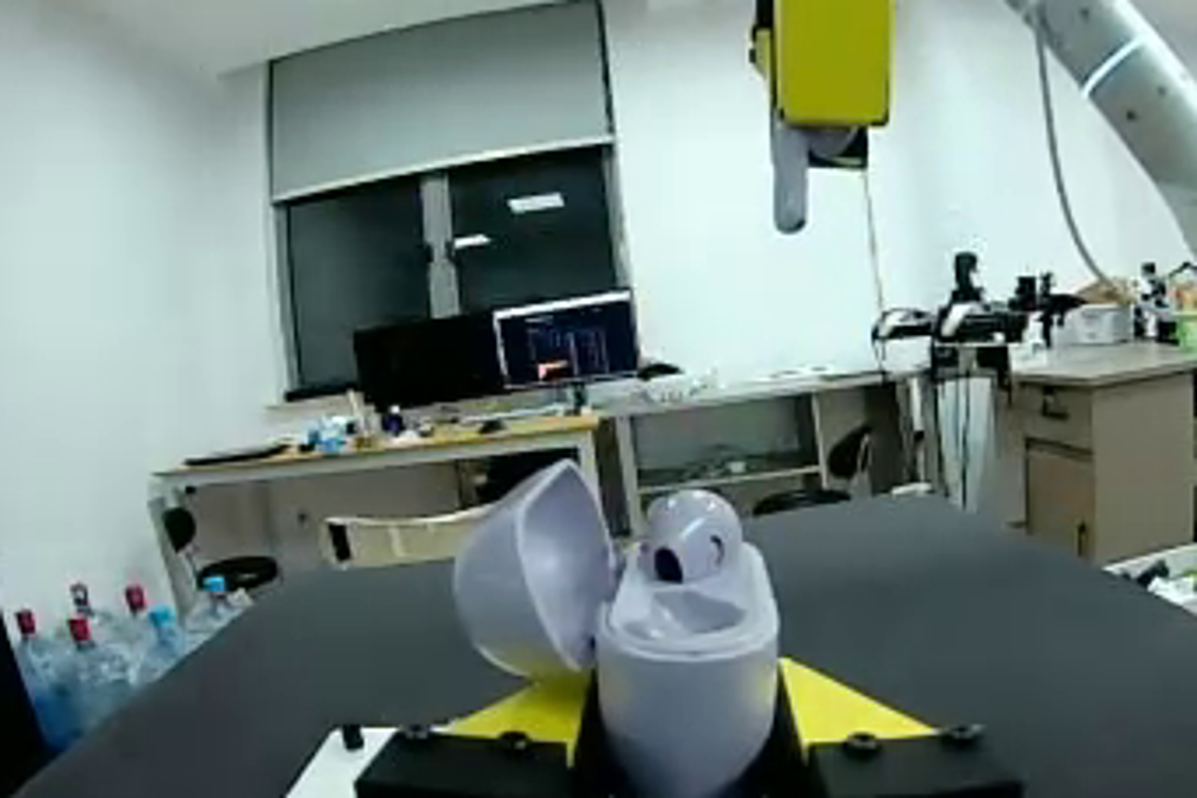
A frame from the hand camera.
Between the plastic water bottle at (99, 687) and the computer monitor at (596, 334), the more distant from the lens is the computer monitor.
